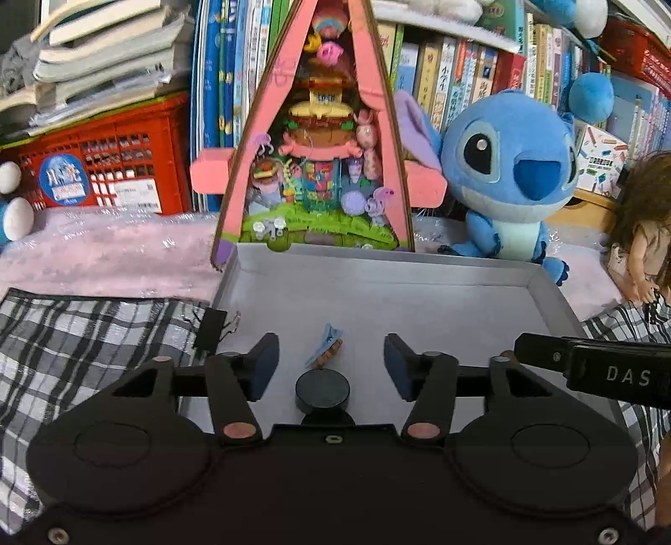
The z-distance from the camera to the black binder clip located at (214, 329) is 181 mm.
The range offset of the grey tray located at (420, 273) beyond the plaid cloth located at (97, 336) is 75 mm.
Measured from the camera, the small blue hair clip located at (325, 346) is 207 mm away.
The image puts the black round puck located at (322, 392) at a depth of 174 mm.
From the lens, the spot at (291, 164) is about 233 mm away.
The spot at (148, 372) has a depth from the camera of 79 mm.
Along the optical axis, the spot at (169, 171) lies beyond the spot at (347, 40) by 130 mm.
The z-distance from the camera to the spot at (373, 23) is 143 mm.
